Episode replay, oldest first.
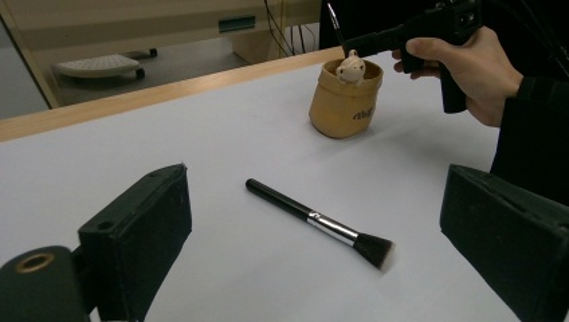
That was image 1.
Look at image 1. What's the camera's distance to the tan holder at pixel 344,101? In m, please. Roughly 0.338 meters
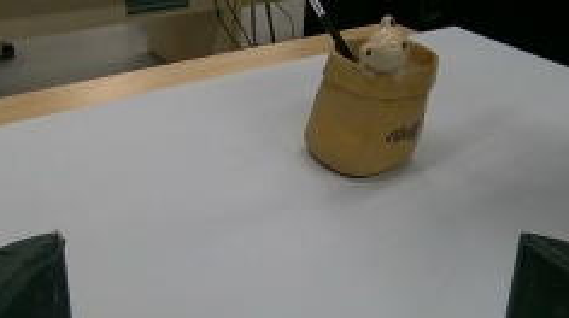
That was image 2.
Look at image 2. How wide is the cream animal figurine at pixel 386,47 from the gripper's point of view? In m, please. Roughly 0.026 meters
